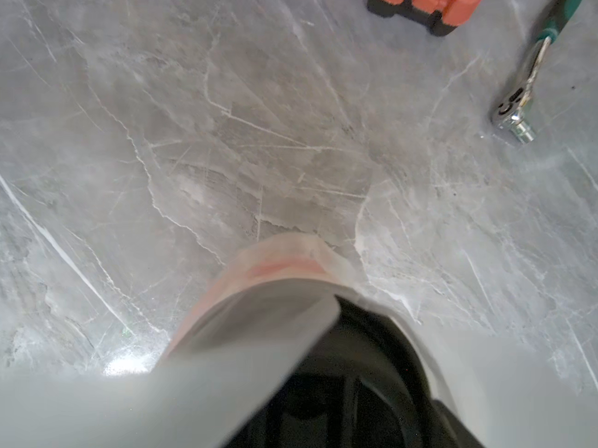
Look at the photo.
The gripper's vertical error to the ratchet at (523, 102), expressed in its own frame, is 7 centimeters up.
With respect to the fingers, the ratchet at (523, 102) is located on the right.
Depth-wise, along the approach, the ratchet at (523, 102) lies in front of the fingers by 25 centimeters.
